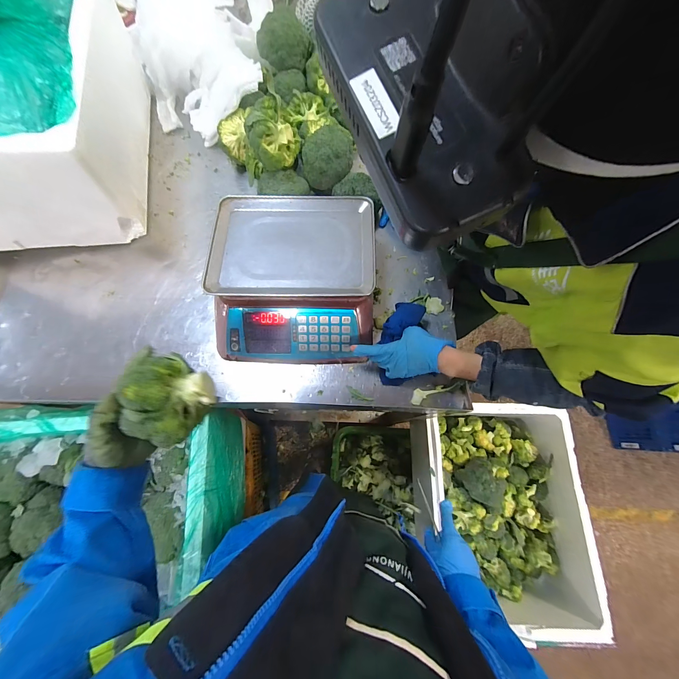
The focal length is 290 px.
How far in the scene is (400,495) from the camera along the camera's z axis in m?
1.111

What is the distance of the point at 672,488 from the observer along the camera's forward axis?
3.897 ft

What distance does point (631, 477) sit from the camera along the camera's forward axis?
1.232 meters

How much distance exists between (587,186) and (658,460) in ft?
5.533

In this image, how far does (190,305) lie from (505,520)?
106.2cm

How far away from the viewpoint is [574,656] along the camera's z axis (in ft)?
3.595

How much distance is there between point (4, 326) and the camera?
2.039 ft

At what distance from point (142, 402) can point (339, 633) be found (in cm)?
28.2

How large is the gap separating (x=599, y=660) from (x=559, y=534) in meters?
0.779

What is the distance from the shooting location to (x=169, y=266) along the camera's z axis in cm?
68.8

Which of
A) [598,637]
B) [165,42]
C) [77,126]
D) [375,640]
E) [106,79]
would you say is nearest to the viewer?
[375,640]

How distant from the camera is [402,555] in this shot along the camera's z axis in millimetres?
380

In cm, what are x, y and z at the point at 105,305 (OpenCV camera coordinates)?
(-52.8, -7.8, 65.1)

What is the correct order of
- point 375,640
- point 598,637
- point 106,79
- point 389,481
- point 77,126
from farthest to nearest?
point 389,481
point 598,637
point 106,79
point 77,126
point 375,640

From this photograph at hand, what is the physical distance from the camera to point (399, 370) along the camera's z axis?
1.805ft

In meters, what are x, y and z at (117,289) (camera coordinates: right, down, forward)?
(-0.511, -0.115, 0.666)

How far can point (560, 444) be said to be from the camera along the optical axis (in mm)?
826

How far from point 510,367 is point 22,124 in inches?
34.20

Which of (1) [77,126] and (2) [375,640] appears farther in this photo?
(1) [77,126]

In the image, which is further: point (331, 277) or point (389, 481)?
point (389, 481)

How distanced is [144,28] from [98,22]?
204 millimetres

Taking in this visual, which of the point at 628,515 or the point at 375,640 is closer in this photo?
the point at 375,640

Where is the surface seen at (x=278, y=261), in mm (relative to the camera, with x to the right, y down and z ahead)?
(-122, -155, 574)
